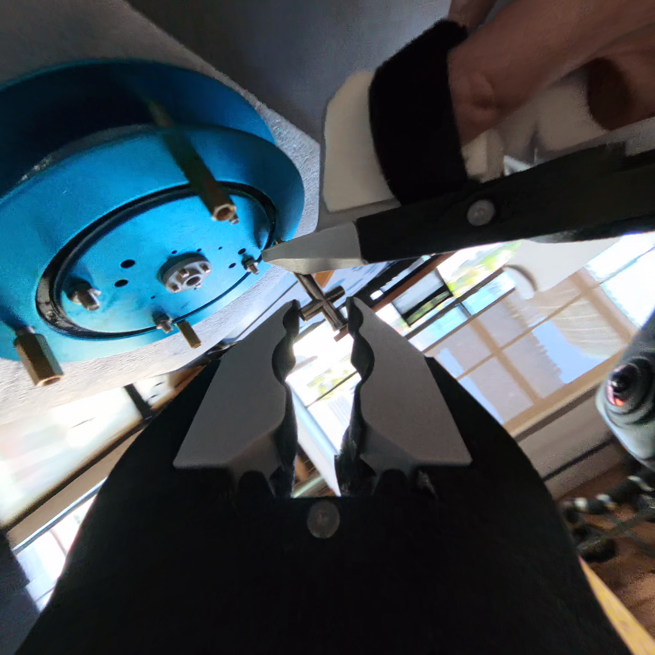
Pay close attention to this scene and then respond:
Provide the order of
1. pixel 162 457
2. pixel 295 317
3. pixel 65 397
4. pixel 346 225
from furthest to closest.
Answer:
pixel 65 397 → pixel 295 317 → pixel 346 225 → pixel 162 457

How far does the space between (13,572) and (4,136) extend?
54.2 centimetres

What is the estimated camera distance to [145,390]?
2525 mm

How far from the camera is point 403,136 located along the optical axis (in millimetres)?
78

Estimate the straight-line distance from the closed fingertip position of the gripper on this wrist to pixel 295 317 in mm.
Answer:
33

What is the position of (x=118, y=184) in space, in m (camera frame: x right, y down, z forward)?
(-0.049, -0.034, 0.065)

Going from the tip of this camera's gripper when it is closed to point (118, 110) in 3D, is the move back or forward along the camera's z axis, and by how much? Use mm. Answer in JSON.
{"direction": "back", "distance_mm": 80}

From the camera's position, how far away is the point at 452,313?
134.88 inches

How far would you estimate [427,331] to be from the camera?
136.63 inches

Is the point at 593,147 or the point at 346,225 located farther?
the point at 346,225

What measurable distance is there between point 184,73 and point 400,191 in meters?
0.068

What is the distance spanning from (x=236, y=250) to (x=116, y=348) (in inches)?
2.89

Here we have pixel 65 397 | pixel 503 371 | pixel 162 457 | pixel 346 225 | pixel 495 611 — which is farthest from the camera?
pixel 503 371

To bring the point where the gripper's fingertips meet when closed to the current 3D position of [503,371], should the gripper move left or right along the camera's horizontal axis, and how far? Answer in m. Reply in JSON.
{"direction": "right", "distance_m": 2.110}

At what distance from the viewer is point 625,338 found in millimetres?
3001

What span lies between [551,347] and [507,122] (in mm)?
4043

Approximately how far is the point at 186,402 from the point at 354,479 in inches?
2.84

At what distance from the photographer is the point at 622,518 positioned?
2342 millimetres

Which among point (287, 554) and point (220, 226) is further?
point (220, 226)

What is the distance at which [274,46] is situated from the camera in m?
0.089

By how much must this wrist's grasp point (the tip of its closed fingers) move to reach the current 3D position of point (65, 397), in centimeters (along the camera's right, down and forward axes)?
(-20.2, 6.8, 6.1)

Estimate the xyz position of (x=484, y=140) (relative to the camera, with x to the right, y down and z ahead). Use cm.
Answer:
(4.5, -5.3, 7.8)

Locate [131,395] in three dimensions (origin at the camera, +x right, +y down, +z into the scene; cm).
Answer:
(-130.2, 45.3, 182.8)

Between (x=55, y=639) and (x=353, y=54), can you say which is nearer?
(x=55, y=639)

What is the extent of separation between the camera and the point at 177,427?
0.234ft

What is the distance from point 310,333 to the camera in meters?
3.649

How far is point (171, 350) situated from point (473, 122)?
26.5cm
